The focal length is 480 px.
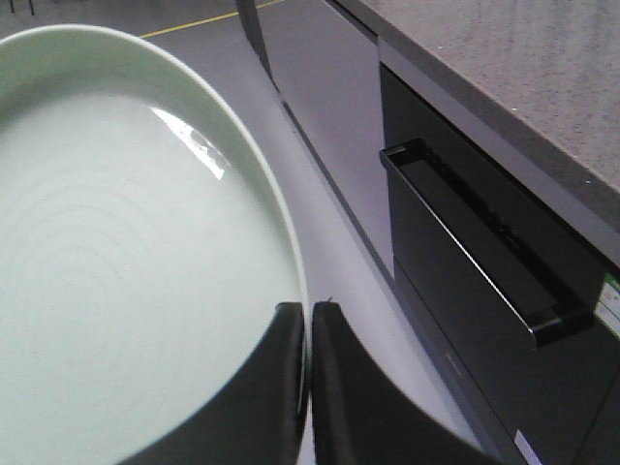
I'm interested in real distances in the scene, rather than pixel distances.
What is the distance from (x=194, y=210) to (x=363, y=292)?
48.92 inches

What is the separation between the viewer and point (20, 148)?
0.166m

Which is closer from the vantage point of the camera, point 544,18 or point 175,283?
point 175,283

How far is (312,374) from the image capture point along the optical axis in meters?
0.105

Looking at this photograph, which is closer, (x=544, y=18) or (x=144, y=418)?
(x=144, y=418)

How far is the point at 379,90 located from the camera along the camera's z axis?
2.938 ft

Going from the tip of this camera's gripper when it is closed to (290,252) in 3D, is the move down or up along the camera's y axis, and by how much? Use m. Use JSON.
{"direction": "up", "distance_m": 0.019}

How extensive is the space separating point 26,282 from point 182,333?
0.188ft

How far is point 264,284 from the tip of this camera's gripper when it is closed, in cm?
3.4

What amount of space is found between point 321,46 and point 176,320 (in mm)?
1150

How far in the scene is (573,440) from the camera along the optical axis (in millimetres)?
589

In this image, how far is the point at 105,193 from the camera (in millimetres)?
162

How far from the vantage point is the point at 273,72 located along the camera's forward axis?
2175 mm

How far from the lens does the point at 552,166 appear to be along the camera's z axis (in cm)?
46.2

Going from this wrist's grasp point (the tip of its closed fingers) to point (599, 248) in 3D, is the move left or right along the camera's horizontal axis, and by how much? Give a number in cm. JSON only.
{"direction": "right", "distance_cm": 26.6}

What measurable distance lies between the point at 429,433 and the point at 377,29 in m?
0.819

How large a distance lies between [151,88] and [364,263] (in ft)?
4.325

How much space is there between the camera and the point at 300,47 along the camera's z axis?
1.440 m

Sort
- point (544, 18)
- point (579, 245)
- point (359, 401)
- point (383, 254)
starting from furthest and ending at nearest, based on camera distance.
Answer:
1. point (383, 254)
2. point (544, 18)
3. point (579, 245)
4. point (359, 401)

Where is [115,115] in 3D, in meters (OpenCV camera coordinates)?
(-0.065, -0.034, 0.163)

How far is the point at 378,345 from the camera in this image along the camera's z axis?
1231 mm

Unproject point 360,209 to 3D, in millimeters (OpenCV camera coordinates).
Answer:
(149, -19, 1348)

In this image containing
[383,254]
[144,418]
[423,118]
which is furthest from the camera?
[383,254]

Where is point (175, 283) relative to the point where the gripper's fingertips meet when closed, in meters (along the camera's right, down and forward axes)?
(-0.043, -0.008, 0.035)

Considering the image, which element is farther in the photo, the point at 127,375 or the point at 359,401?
the point at 127,375

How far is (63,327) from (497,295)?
597 millimetres

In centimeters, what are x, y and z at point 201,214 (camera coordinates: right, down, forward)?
(-3.5, -0.1, 15.7)
